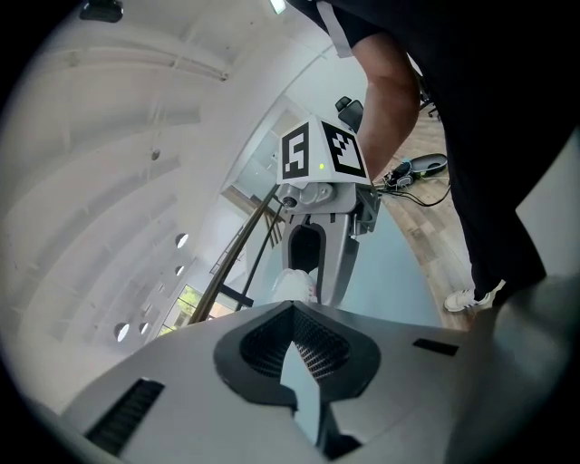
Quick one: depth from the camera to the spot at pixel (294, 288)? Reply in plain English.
Approximately 0.14 metres.
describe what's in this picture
A fisheye view from a gripper shows another grey gripper with black and white markers near a pale blue surface, with a person in dark clothes standing on a wood-look floor in a bright white room.
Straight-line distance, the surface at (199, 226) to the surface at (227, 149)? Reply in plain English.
Looks like 3.16 metres.
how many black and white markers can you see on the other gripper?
two
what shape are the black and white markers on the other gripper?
square
